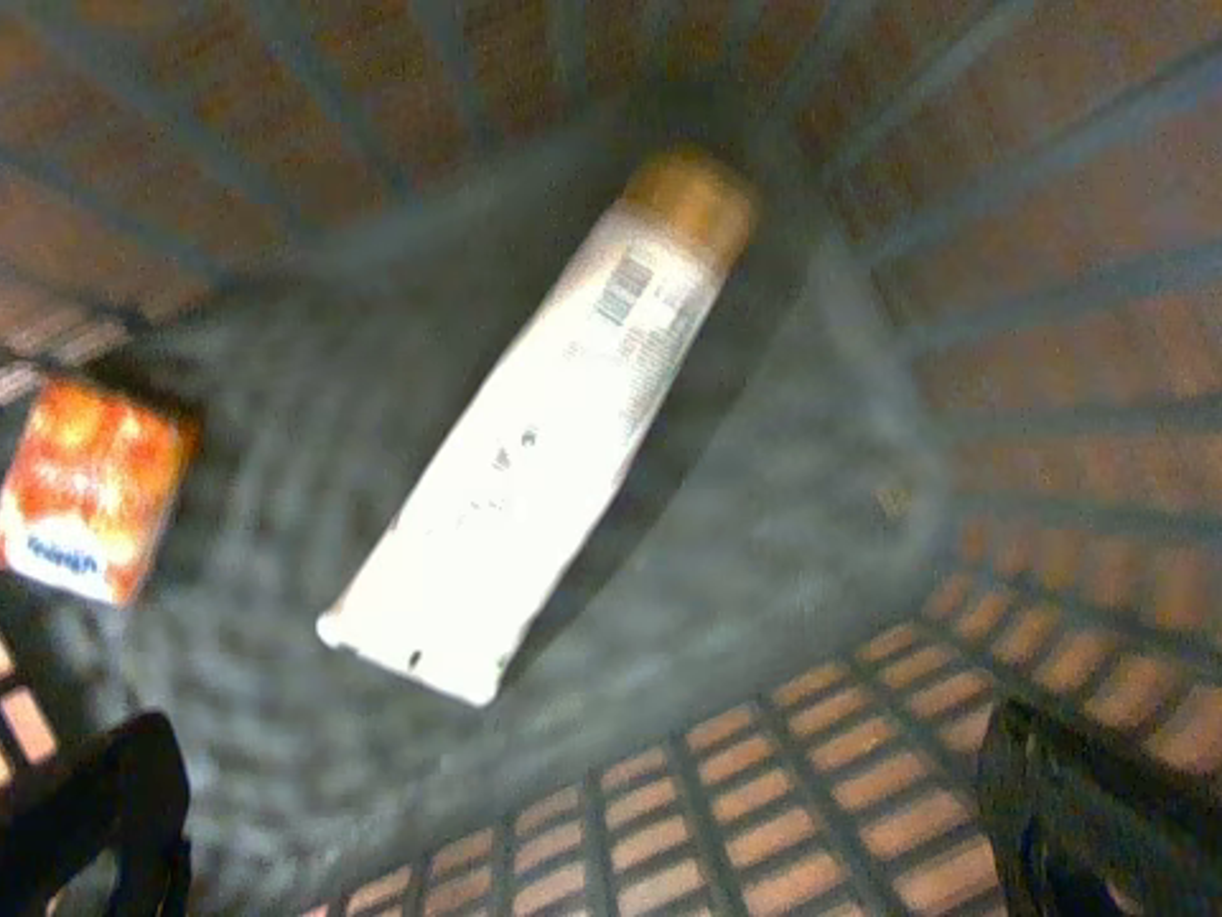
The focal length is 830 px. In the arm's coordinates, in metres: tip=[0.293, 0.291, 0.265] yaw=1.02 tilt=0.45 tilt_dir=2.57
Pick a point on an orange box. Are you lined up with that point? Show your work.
Orange box: pixel (95, 472)
Going straight down, the gripper lands at: (578, 541)
Offset right in the picture ≈ -0.178 m
Offset up in the picture ≈ 0.026 m
Picture right, in the arm's axes = (cos(yaw), sin(yaw)) = (cos(1.02), sin(1.02)) = (0.523, 0.852)
Picture up, in the arm's axes = (-sin(yaw), cos(yaw)) = (-0.852, 0.523)
Move = offset right * picture right + offset up * picture up = -0.178 * (0.523, 0.852) + 0.026 * (-0.852, 0.523) = (-0.115, -0.138) m
Target = tip + move = (0.293, 0.291) + (-0.115, -0.138) = (0.178, 0.153) m
Length of the move = sqrt((-0.115)^2 + (-0.138)^2) = 0.180 m
Lined up (within 0.02 m)? 0.180 >= 0.02, so no
